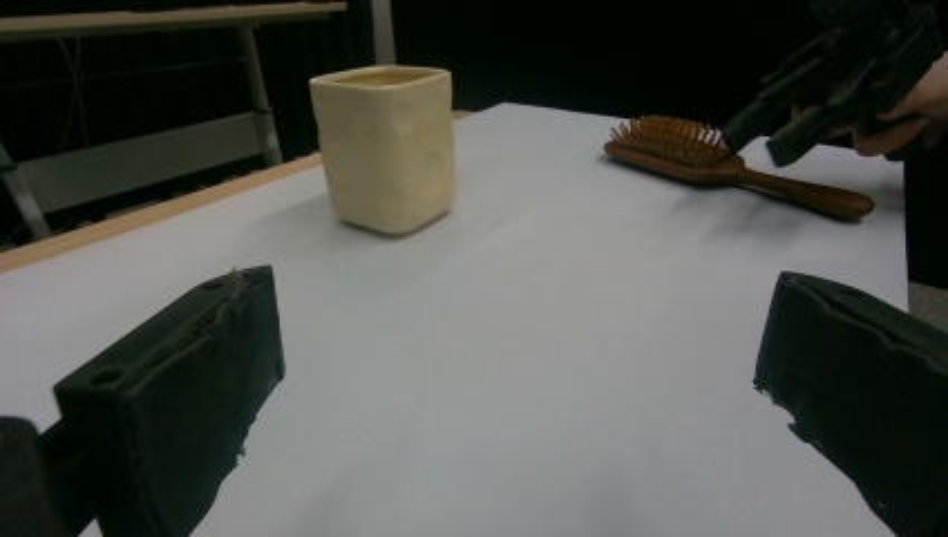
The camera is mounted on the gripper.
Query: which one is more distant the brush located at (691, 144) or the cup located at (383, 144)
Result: brush
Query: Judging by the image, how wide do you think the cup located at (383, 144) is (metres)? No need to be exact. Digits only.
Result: 0.10
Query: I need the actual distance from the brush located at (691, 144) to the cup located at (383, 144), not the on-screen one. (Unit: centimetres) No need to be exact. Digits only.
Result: 29
